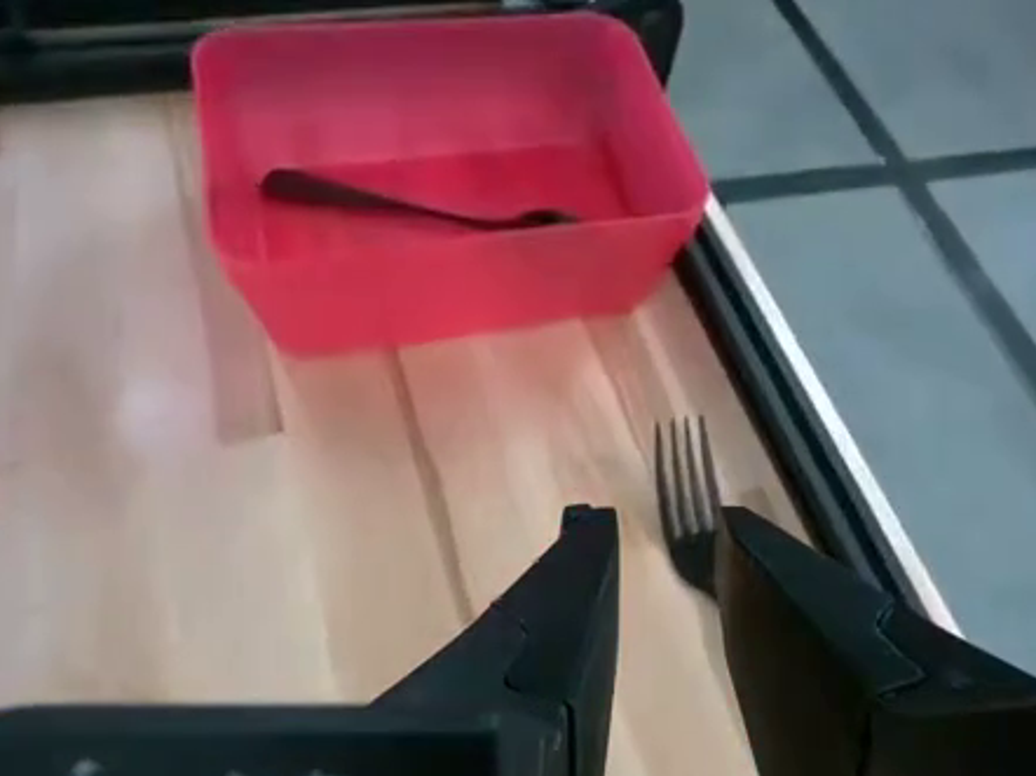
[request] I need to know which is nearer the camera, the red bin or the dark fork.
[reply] the dark fork
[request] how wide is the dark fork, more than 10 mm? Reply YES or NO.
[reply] YES
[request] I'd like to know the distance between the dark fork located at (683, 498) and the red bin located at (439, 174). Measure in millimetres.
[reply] 200 mm
